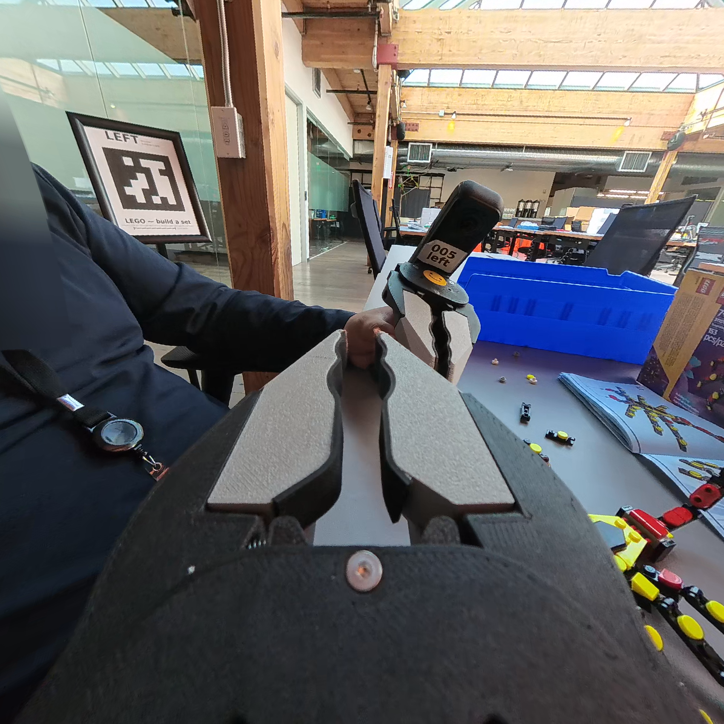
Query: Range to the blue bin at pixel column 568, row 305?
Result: About 42.2 cm from the camera.
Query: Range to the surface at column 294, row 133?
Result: About 482.8 cm from the camera.
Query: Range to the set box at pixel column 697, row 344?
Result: About 31.2 cm from the camera.
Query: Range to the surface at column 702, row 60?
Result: About 378.2 cm from the camera.
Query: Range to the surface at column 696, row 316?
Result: About 31.4 cm from the camera.
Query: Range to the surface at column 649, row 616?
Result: About 15.4 cm from the camera.
